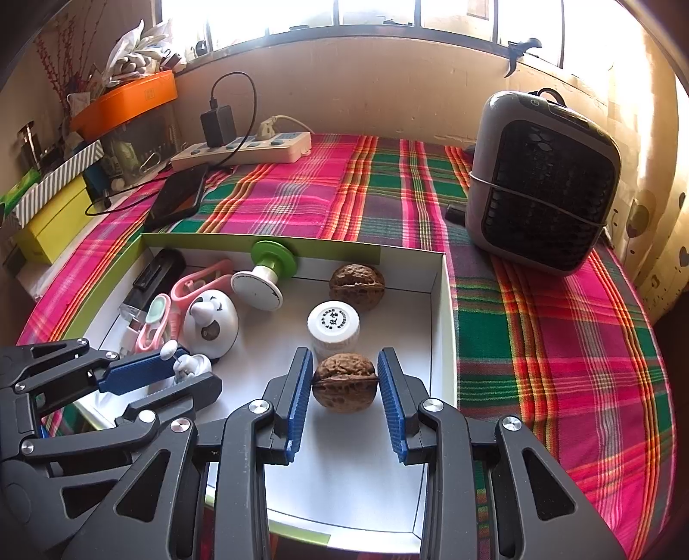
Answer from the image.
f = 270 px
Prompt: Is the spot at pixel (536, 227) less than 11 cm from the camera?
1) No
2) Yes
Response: 1) No

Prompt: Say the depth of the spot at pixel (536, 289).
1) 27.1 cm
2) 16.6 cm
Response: 2) 16.6 cm

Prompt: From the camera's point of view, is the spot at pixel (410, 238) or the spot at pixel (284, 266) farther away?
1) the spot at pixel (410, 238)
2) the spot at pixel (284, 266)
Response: 1) the spot at pixel (410, 238)

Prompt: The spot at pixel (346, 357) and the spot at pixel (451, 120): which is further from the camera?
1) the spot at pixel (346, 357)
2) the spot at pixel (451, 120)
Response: 2) the spot at pixel (451, 120)

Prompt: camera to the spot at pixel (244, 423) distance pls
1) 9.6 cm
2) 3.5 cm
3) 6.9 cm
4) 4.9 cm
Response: 3) 6.9 cm

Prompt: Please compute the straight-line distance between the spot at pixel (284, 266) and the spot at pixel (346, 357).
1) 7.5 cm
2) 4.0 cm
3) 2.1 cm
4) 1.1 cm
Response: 1) 7.5 cm

